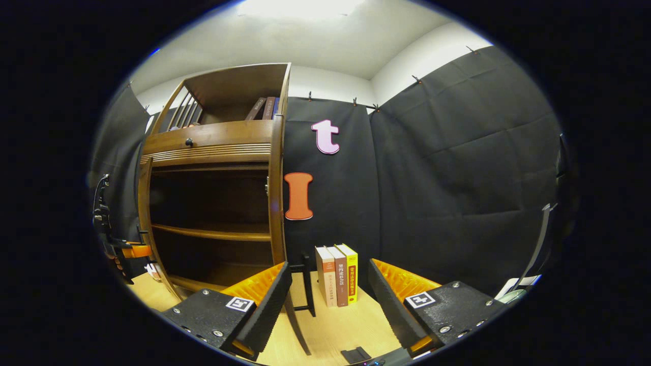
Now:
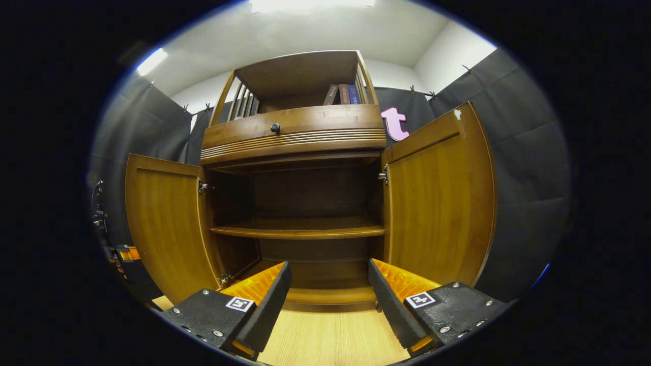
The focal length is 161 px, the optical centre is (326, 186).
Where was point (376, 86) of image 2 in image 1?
[314, 98]
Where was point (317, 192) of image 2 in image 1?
[236, 198]
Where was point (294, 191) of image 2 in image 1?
[217, 197]
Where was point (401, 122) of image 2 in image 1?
[332, 134]
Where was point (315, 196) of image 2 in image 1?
[235, 203]
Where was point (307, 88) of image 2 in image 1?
[244, 98]
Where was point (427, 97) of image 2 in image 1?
[368, 110]
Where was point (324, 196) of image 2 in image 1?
[242, 202]
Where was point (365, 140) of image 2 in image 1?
[254, 153]
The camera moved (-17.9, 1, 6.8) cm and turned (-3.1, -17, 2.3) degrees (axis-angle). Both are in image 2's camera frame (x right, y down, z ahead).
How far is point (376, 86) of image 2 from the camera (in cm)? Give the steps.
In image 1: (314, 98)
Lens distortion: too large to triangulate
Depth ≈ 101.7 cm
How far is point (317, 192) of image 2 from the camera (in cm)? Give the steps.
In image 1: (236, 198)
Lens distortion: too large to triangulate
Depth ≈ 78.3 cm
